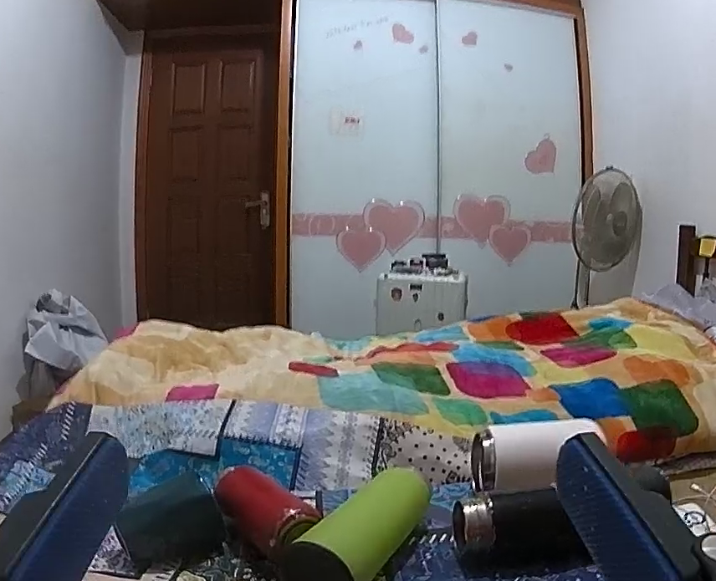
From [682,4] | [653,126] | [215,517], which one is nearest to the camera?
[215,517]

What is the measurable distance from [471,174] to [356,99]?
0.645 meters

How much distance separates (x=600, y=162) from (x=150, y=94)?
2561mm

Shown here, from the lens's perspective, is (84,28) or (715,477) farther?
(84,28)

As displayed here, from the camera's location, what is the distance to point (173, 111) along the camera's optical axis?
2785 millimetres

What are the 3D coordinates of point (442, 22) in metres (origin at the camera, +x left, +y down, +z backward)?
(-0.421, -1.317, -2.263)

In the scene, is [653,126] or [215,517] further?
[653,126]

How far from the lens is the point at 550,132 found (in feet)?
7.786

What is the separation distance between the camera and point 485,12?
89.24 inches

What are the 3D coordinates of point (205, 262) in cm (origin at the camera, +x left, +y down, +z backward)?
(88.8, -16.6, -290.8)

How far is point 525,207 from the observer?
7.891ft

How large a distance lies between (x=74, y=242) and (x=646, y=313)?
237.3 cm

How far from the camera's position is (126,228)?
9.305 ft

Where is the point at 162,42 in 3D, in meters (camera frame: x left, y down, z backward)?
(1.183, -1.520, -2.719)

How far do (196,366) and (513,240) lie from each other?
1841 millimetres

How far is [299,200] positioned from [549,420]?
172.4 cm

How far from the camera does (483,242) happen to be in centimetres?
240.8

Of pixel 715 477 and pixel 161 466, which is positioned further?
pixel 715 477

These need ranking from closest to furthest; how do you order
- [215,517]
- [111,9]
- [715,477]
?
[215,517]
[715,477]
[111,9]

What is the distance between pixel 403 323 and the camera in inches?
79.96

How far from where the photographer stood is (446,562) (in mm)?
401

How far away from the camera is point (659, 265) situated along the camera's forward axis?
187.7cm

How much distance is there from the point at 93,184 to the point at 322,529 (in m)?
2.548
